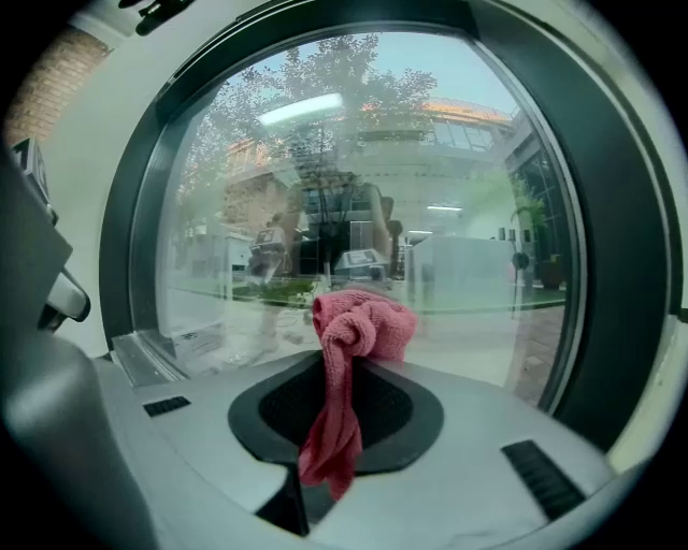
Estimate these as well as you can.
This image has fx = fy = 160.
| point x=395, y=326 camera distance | 9 centimetres |
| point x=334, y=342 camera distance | 9 centimetres |
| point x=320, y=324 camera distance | 10 centimetres |
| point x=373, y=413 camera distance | 7 centimetres |
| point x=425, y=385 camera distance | 6 centimetres |
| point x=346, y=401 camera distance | 9 centimetres |
